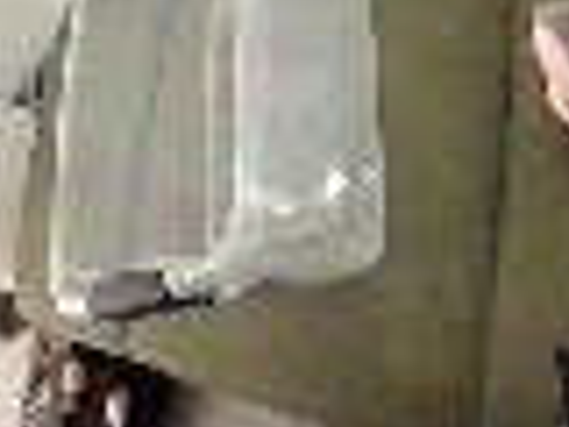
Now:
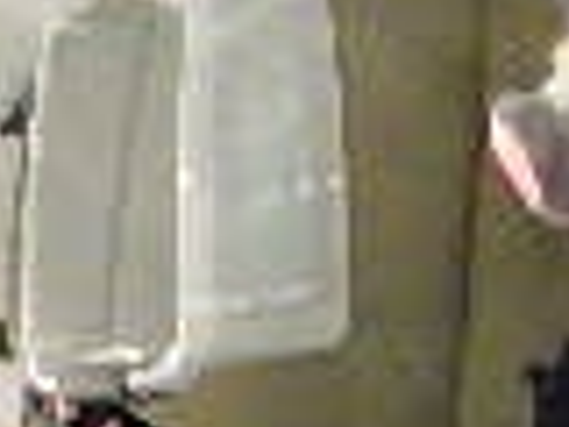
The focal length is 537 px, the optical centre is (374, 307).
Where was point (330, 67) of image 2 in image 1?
[366, 5]
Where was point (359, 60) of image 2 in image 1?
[392, 1]
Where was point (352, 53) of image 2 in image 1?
out of view
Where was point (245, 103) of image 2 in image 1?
[290, 26]
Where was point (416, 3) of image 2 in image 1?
out of view
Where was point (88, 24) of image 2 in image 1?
out of view
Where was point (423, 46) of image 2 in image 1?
out of view
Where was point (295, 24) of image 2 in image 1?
out of view
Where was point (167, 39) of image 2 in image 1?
out of view
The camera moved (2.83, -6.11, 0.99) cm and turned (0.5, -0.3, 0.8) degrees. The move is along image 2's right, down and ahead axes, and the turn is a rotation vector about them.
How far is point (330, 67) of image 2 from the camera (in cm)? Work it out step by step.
Same point in image 1: (366, 5)
Lens distortion: too large to triangulate
Estimated depth ~ 48.0 cm
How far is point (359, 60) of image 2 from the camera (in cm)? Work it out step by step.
Same point in image 1: (392, 1)
Lens distortion: too large to triangulate
Estimated depth ~ 47.9 cm
